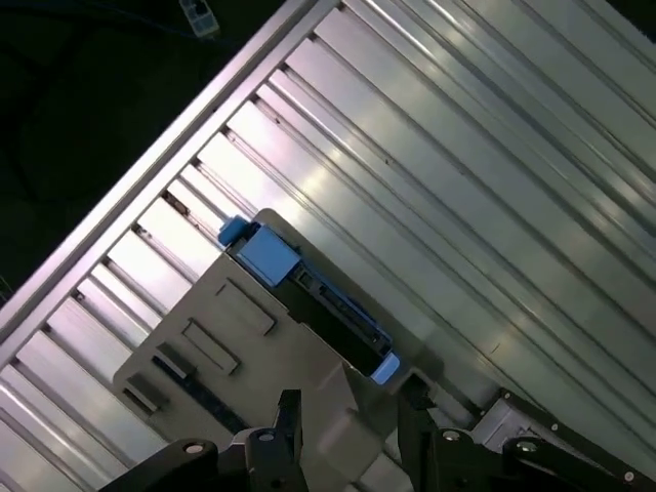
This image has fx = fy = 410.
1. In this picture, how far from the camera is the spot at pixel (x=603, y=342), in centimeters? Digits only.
37.5
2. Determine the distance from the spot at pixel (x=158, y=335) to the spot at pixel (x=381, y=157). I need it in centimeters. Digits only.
25.7
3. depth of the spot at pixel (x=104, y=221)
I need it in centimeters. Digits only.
36.5
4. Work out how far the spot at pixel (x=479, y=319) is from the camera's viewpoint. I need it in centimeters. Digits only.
37.2
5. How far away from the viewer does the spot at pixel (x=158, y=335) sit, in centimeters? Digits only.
35.4
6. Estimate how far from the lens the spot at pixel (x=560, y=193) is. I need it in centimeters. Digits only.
37.9
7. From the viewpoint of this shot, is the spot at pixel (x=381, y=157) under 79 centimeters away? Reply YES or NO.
YES
